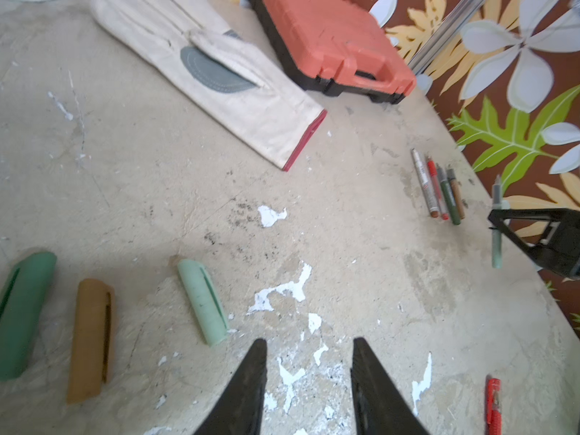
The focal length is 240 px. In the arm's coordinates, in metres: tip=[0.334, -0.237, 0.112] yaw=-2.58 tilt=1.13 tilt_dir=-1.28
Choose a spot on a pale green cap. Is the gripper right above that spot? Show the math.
Pale green cap: pixel (203, 301)
Going straight down, the gripper lands at: (239, 368)
Offset right in the picture: about -0.034 m
Offset up in the picture: about 0.034 m
Picture right, in the arm's axes = (cos(yaw), sin(yaw)) = (cos(-2.58), sin(-2.58)) = (-0.846, -0.533)
Picture up, in the arm's axes = (-sin(yaw), cos(yaw)) = (0.533, -0.846)
Move = offset right * picture right + offset up * picture up = -0.034 * (-0.846, -0.533) + 0.034 * (0.533, -0.846) = (0.047, -0.011) m
Target = tip + move = (0.334, -0.237) + (0.047, -0.011) = (0.381, -0.248) m
Length of the move = sqrt(0.047^2 + (-0.011)^2) = 0.048 m
Lined up (within 0.02 m)? 0.048 >= 0.02, so no
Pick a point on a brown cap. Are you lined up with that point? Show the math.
Brown cap: pixel (91, 339)
Going straight down, the gripper lands at: (239, 368)
Offset right in the picture: about -0.084 m
Offset up in the picture: about 0.009 m
Picture right, in the arm's axes = (cos(yaw), sin(yaw)) = (cos(-2.58), sin(-2.58)) = (-0.846, -0.533)
Picture up, in the arm's axes = (-sin(yaw), cos(yaw)) = (0.533, -0.846)
Move = offset right * picture right + offset up * picture up = -0.084 * (-0.846, -0.533) + 0.009 * (0.533, -0.846) = (0.076, 0.037) m
Target = tip + move = (0.334, -0.237) + (0.076, 0.037) = (0.410, -0.200) m
Length of the move = sqrt(0.076^2 + 0.037^2) = 0.085 m
Lined up (within 0.02 m)? 0.085 >= 0.02, so no
